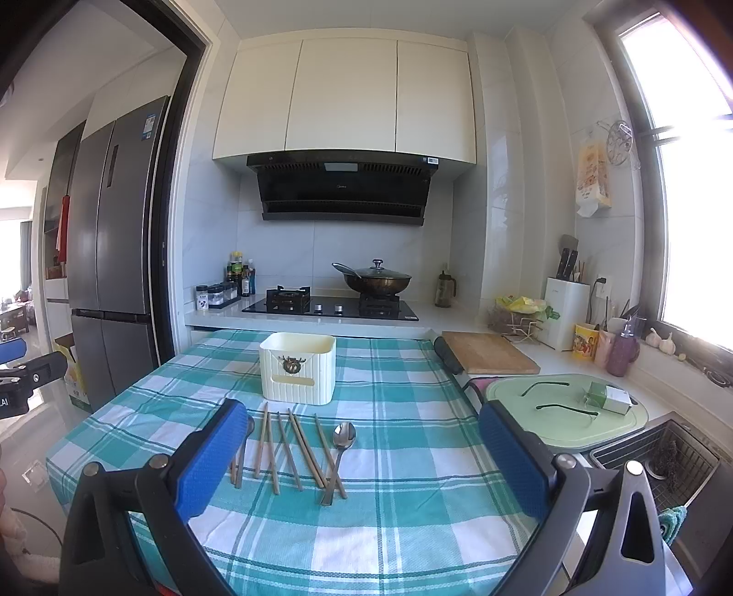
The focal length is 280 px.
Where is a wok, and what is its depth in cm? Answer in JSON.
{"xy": [375, 280], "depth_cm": 118.4}
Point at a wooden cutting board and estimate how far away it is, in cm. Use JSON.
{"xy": [479, 352], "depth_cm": 73.3}
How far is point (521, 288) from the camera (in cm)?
106.9
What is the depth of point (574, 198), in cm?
81.5
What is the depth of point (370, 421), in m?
0.545
